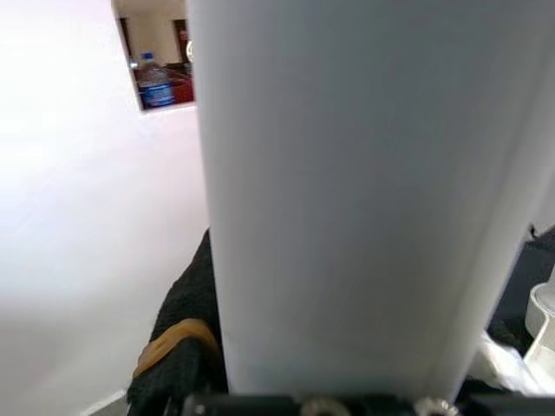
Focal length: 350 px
The estimated depth of the point at (99, 216) from the camera is 0.82 meters.
The camera sees the point at (173, 354) at a depth of 0.07 meters.
A straight line from the point at (173, 354) to the point at (90, 233) would be 0.87 meters long.
The range from the camera to the point at (345, 343) is 0.06 meters.
The point at (117, 185) is at a depth of 0.83 meters.
In the real scene, the point at (117, 185) and the point at (99, 216) are separated by 0.08 meters, point to point.
From the lens, the point at (128, 98) is about 0.79 meters away.
Relative to the camera, the point at (129, 70) sits at a depth of 0.76 meters.
